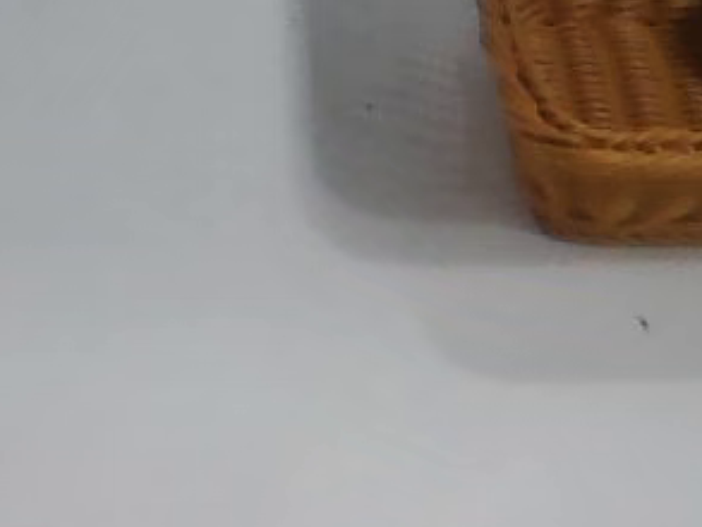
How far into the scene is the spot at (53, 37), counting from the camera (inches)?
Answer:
19.2 in
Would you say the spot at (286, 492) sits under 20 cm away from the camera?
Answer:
nope
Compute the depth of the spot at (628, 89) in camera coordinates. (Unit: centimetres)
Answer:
48.9 cm
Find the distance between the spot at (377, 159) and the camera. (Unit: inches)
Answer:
18.2 in
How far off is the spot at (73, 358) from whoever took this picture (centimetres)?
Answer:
39.1 cm
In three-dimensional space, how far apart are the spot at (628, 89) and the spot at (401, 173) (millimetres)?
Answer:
100 mm
